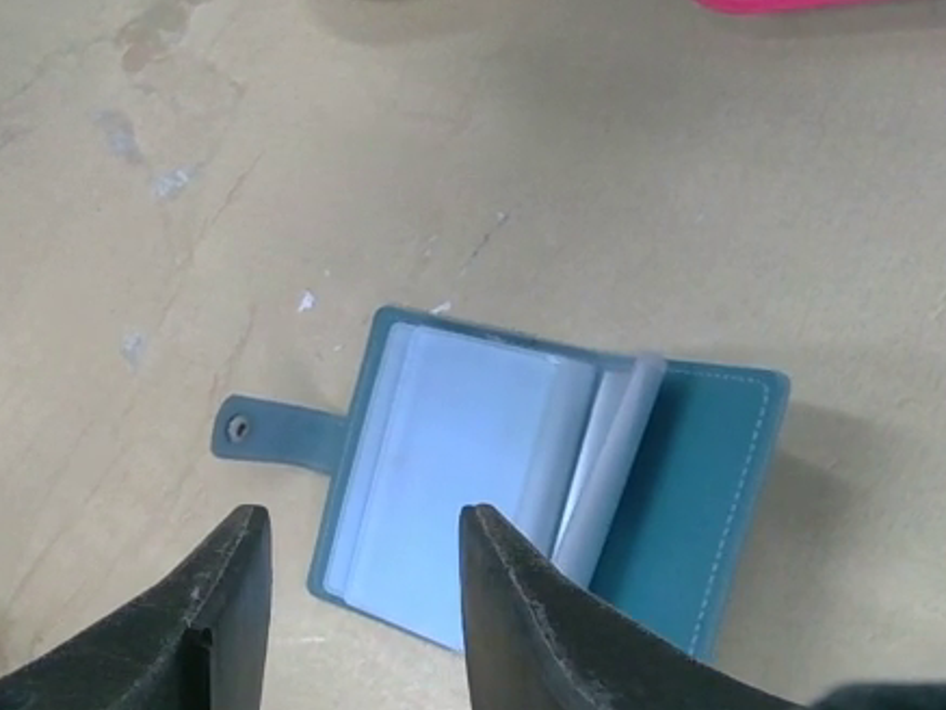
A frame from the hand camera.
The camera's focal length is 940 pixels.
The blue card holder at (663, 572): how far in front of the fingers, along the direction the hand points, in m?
around 0.033 m

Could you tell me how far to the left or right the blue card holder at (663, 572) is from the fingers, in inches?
2.8 in to the right

